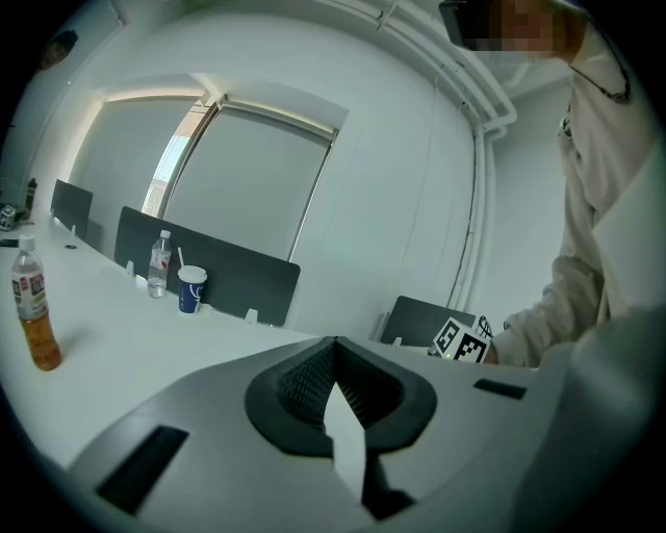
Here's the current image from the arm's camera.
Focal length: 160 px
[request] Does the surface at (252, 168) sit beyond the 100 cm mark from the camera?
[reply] no
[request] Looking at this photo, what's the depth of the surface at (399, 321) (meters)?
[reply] 0.683 m
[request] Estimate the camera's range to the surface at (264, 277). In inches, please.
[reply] 19.7 in
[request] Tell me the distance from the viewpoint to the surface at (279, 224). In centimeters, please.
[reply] 73.2 cm
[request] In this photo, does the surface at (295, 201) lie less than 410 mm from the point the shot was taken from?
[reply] no
